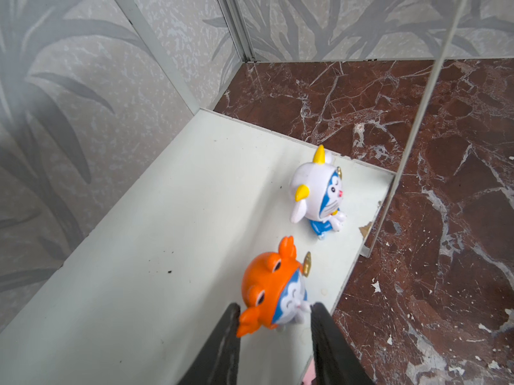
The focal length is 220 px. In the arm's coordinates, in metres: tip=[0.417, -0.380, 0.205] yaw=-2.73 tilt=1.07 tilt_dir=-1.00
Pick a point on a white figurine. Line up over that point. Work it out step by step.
White figurine: pixel (316, 196)
Spot straight below the gripper: (274, 316)
Offset right in the picture ≈ 0.024 m
Offset up in the picture ≈ 0.045 m
Picture right, in the arm's axes = (cos(yaw), sin(yaw)) = (cos(-2.73), sin(-2.73)) = (-0.916, -0.400)
Picture up, in the arm's axes = (-sin(yaw), cos(yaw)) = (0.400, -0.916)
Move = offset right · picture right + offset up · picture up = 0.024 · (-0.916, -0.400) + 0.045 · (0.400, -0.916) = (-0.004, -0.051) m
Goal = tip + move = (0.417, -0.380) + (-0.004, -0.051) = (0.413, -0.431) m
Length of the move = √((-0.004)² + (-0.051)²) = 0.051 m
Lined up already (within 0.02 m)? 0.051 ≥ 0.02, so no
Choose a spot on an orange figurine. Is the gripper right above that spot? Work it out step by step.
Orange figurine: pixel (271, 283)
Spot straight below the gripper: (274, 316)
Offset right in the picture ≈ 0.003 m
Offset up in the picture ≈ 0.010 m
Picture right, in the arm's axes = (cos(yaw), sin(yaw)) = (cos(-2.73), sin(-2.73)) = (-0.916, -0.400)
Picture up, in the arm's axes = (-sin(yaw), cos(yaw)) = (0.400, -0.916)
Move = offset right · picture right + offset up · picture up = 0.003 · (-0.916, -0.400) + 0.010 · (0.400, -0.916) = (0.001, -0.010) m
Goal = tip + move = (0.417, -0.380) + (0.001, -0.010) = (0.418, -0.390) m
Length of the move = √(0.001² + (-0.010)²) = 0.010 m
Lined up (within 0.02 m)? 0.010 < 0.02, so yes
